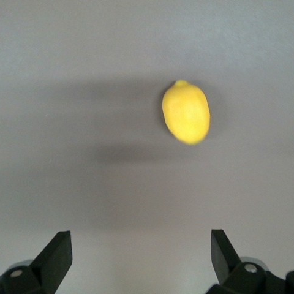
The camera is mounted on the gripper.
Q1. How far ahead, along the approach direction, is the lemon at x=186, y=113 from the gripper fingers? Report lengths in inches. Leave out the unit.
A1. 6.9

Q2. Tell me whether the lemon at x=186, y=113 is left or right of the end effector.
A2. right

